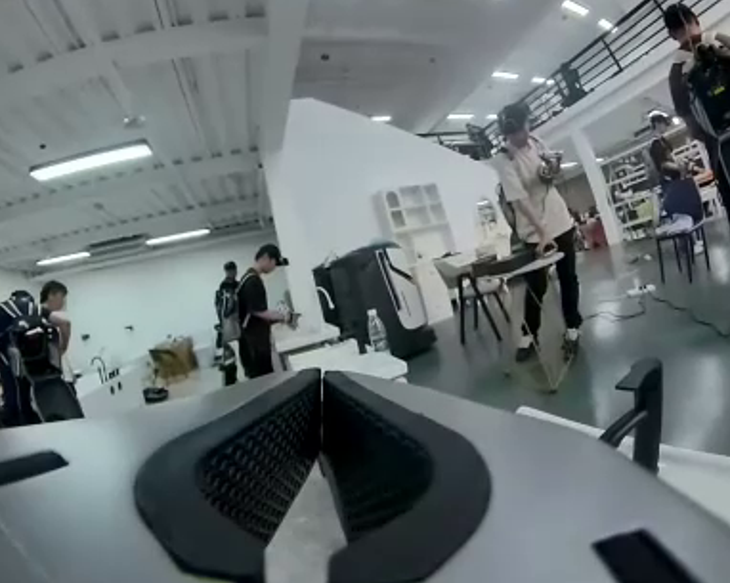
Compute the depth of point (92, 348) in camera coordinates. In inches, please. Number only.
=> 150.9
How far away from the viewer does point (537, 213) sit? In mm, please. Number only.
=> 1604
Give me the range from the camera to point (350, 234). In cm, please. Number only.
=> 349.7
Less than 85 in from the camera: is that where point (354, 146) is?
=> no
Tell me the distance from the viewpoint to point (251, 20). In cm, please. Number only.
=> 115.4
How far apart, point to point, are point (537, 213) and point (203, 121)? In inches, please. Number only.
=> 107.9
